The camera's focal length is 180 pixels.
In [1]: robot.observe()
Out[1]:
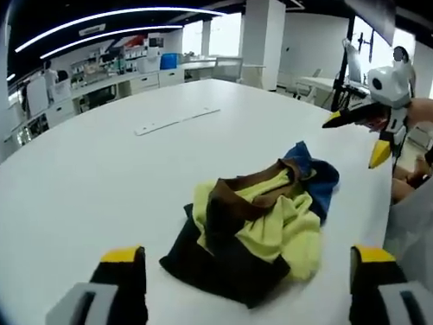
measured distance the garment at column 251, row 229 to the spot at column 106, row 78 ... 377 cm
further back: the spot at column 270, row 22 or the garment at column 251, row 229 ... The spot at column 270, row 22
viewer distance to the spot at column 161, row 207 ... 26 cm
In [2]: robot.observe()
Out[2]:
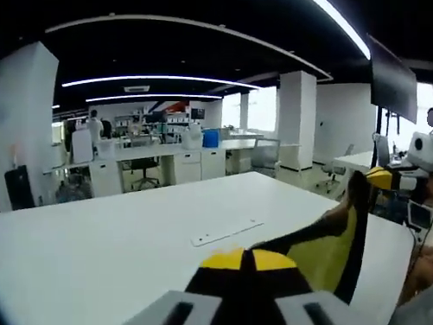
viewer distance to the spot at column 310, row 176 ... 401 cm
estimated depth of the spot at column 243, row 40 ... 297 cm
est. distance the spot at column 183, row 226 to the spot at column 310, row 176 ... 413 cm
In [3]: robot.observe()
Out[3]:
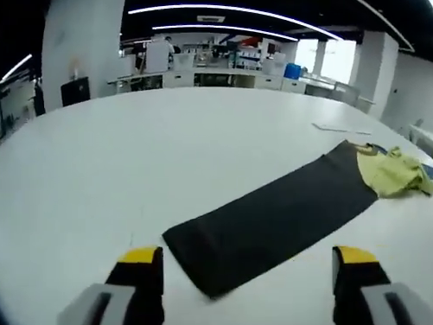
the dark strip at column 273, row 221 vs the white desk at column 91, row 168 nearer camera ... The dark strip
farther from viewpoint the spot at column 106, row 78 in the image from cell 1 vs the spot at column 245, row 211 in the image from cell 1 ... The spot at column 106, row 78 in the image from cell 1
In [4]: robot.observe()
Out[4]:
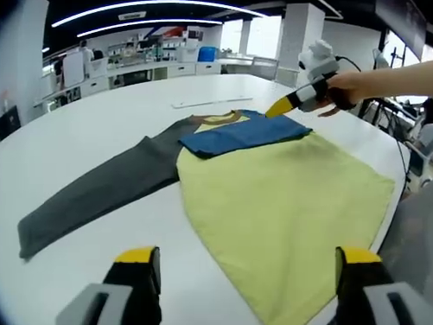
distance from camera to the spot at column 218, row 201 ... 23 cm
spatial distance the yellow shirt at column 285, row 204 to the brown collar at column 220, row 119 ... 28 cm
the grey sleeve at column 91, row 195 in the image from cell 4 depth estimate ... 23 cm
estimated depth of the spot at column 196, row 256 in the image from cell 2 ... 50 cm
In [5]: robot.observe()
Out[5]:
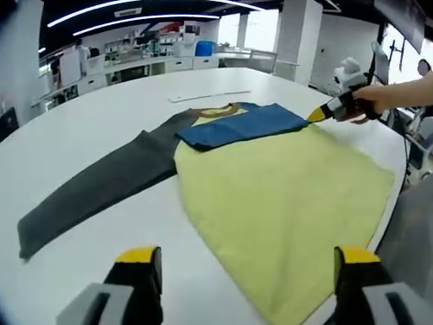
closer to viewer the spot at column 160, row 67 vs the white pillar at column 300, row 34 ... The spot at column 160, row 67
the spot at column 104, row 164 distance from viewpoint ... 28 cm
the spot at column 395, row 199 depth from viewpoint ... 20 cm
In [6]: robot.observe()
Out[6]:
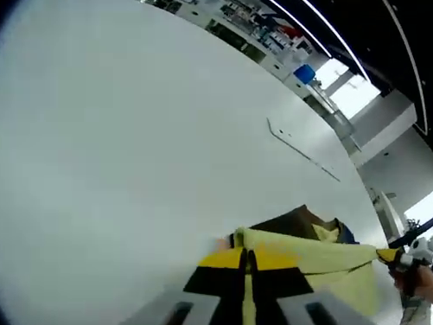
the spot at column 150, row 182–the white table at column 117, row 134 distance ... 6 cm
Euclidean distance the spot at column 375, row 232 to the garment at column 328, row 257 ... 50 cm
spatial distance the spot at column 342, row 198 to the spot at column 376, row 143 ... 433 cm
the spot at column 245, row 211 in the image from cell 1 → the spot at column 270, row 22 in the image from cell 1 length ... 481 cm
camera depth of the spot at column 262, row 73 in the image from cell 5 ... 107 cm
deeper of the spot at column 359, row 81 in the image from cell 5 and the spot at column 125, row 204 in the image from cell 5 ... The spot at column 359, row 81 in the image from cell 5
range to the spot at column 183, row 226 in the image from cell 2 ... 67 cm
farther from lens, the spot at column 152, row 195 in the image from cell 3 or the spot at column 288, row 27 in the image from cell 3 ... The spot at column 288, row 27 in the image from cell 3
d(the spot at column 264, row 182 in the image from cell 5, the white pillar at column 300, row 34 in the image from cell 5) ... 464 cm
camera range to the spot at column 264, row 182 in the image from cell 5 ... 25 cm
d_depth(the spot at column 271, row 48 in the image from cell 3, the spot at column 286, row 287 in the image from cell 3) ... 433 cm
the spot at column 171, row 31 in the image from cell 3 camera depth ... 512 cm
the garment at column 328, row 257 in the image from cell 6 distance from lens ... 18 cm
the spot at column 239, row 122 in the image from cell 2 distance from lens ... 607 cm
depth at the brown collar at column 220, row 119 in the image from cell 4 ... 44 cm
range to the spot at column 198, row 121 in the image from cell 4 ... 43 cm
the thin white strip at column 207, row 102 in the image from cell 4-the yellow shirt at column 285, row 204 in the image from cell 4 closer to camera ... The yellow shirt
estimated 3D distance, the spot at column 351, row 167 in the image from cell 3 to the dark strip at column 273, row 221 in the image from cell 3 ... 24 cm
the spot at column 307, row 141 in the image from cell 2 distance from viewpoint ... 436 cm
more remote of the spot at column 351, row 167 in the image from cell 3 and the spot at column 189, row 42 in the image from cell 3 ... The spot at column 189, row 42 in the image from cell 3
